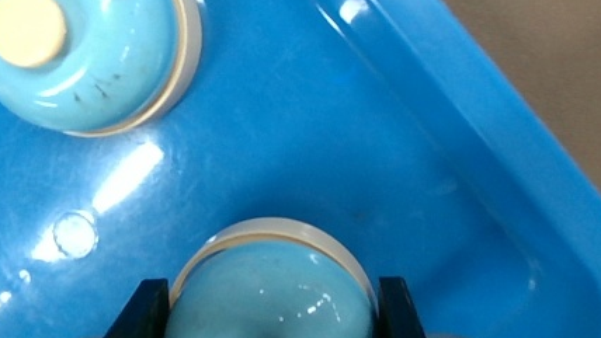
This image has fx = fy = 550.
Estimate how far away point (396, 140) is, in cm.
17.2
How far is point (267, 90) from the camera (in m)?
0.175
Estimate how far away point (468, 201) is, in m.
0.171
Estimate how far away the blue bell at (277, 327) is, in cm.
14.1
